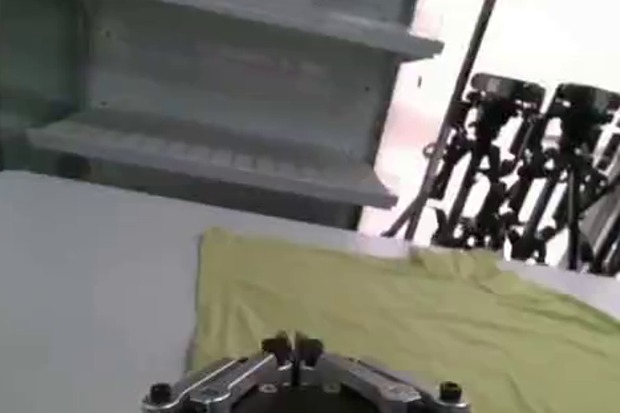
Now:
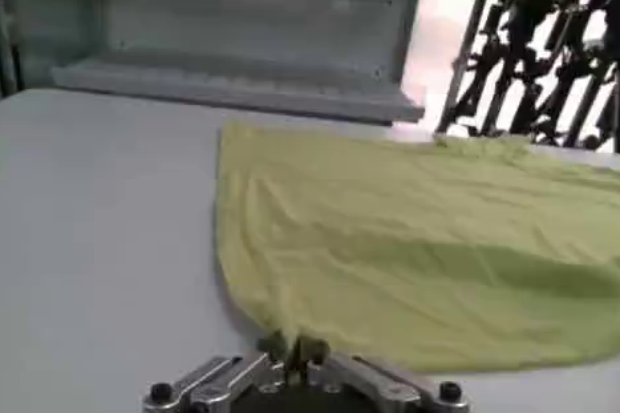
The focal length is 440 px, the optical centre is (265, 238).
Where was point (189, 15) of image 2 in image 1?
[173, 82]
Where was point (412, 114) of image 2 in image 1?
[386, 202]
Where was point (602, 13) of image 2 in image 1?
[557, 120]
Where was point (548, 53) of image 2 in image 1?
[513, 156]
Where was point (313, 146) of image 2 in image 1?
[293, 261]
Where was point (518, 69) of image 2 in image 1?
[484, 165]
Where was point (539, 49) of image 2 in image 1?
[504, 150]
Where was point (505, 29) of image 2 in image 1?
[472, 126]
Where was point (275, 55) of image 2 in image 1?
[255, 126]
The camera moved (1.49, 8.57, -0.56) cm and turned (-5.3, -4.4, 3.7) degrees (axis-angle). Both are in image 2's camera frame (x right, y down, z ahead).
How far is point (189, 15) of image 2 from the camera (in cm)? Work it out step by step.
Match in image 1: (173, 82)
Lens distortion: small
Corrected for the turn = (173, 82) rotated by (5.3, 4.4, -3.7) degrees = (194, 43)
Parallax in y = 43 - 15 = 28 px
Pixels from centre = 43 - 238 = -195 px
Depth = (focal length * move down - pixels from centre * move ahead) / parallax = (440 * 8.57 - (-195) * (-0.56)) / 28 = (3770.8 - 109.2) / 28 = 3661.6 / 28 = 130.8 cm
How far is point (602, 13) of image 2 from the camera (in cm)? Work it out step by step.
Match in image 1: (557, 120)
Lens distortion: small
Corrected for the turn = (557, 120) rotated by (5.3, 4.4, -3.7) degrees = (609, 45)
Parallax in y = 45 - 13 = 32 px
Pixels from centre = 45 - 238 = -193 px
Depth = (focal length * move down - pixels from centre * move ahead) / parallax = (440 * 8.57 - (-193) * (-0.56)) / 32 = (3770.8 - 108.08) / 32 = 3662.72 / 32 = 114.5 cm
